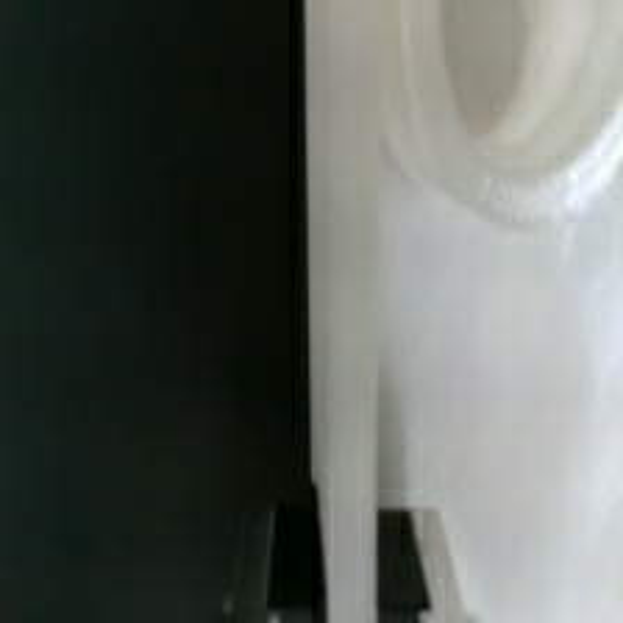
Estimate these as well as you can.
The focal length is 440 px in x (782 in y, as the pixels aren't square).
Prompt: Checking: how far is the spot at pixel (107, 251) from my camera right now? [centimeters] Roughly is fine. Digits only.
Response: 10

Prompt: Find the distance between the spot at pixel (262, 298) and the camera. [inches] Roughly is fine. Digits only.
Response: 4

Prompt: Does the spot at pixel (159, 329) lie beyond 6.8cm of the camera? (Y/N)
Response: Y.

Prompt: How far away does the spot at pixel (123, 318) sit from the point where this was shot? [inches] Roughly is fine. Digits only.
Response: 4

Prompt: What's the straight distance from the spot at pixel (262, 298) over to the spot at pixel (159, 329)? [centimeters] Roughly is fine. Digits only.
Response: 2

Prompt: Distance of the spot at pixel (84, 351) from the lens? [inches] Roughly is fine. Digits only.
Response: 4

